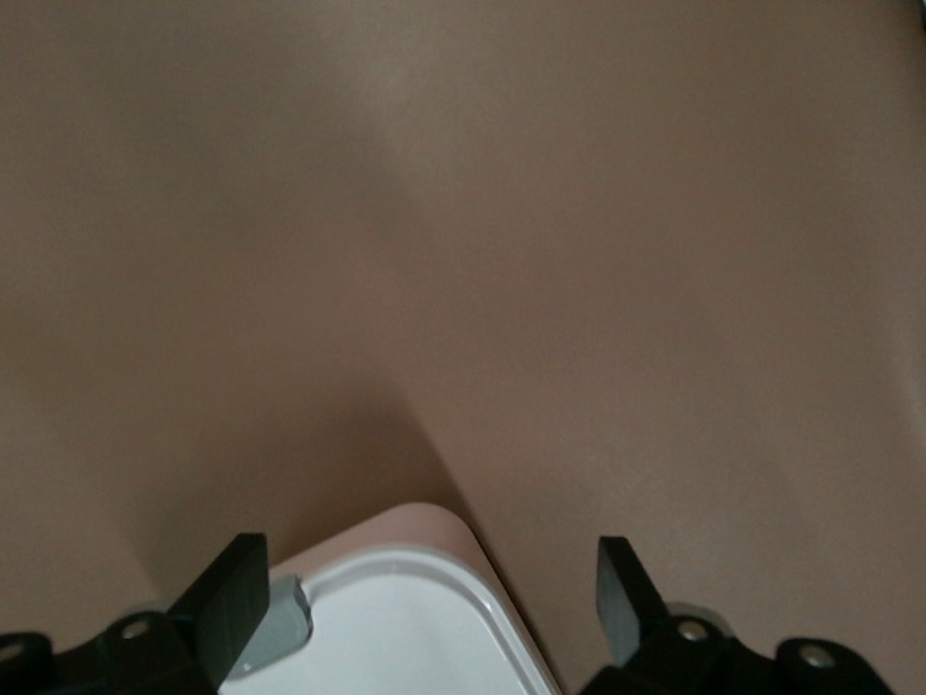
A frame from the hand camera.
Input: How far left/right must the TCP travel to sit in line with the clasp at (x=282, y=627)?
1) 8.0 centimetres left
2) 8.0 centimetres right
Output: 1)
Input: How far ahead, along the approach direction, is the clasp at (x=282, y=627) from the gripper fingers?
1) 10.0 centimetres
2) 20.3 centimetres
Output: 1)
